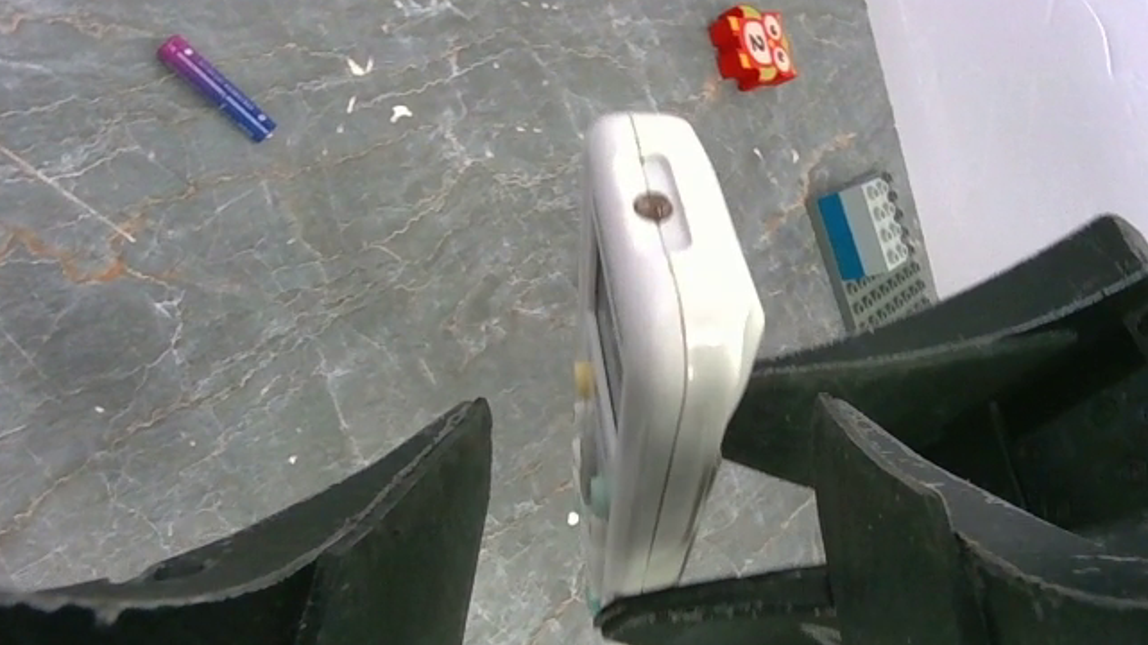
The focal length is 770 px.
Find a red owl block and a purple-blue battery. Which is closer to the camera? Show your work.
Red owl block: at (747, 33), depth ≈ 51.7 cm
Purple-blue battery: at (178, 52), depth ≈ 27.1 cm
Compare the depths: 27.1 < 51.7
Closer to the camera: purple-blue battery
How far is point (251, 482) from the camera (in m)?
0.274
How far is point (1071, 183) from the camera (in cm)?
67.5
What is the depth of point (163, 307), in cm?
26.3
